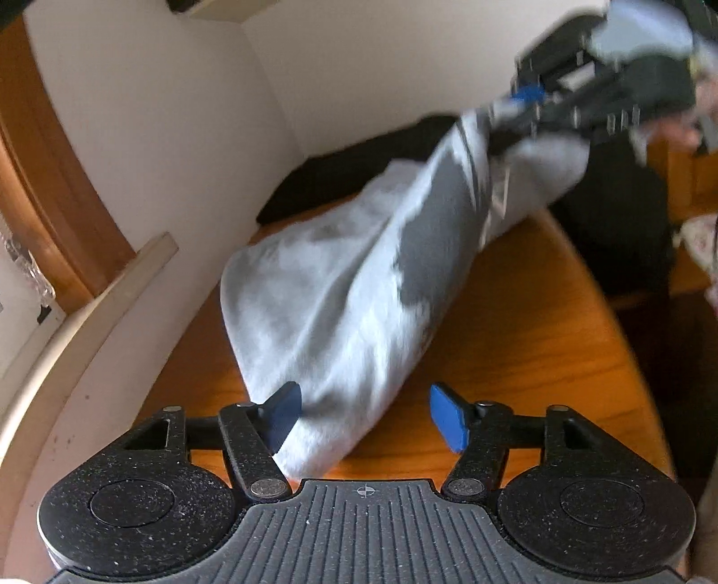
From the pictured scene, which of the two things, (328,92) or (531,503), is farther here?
(328,92)

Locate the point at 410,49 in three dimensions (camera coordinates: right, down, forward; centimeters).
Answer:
(10.3, -58.6, 59.0)

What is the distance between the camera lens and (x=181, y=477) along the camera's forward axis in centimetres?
5.8

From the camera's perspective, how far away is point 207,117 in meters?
0.477

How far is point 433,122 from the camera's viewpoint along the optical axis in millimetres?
674

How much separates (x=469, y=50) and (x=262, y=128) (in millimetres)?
505

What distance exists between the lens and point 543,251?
253 mm

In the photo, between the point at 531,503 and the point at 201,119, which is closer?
the point at 531,503

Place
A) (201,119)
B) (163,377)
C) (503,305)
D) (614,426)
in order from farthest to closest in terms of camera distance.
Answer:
(201,119)
(163,377)
(503,305)
(614,426)

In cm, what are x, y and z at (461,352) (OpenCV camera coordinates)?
(6.3, 2.9, 21.0)

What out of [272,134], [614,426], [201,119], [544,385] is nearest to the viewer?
[614,426]

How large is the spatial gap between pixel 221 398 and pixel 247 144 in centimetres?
53.5

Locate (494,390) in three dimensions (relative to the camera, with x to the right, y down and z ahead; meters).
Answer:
(0.075, 0.047, 0.180)

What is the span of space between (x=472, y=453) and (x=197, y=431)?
0.076m

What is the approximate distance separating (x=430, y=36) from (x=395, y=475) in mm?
816

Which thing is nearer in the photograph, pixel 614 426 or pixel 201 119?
pixel 614 426

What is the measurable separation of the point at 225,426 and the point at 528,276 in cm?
23.3

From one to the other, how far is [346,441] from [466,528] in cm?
10.7

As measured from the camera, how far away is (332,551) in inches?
1.73

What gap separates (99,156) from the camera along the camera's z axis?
0.273 m

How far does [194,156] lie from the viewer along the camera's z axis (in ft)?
1.449

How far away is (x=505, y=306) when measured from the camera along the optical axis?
0.740 ft

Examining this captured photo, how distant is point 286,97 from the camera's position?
2.330 feet
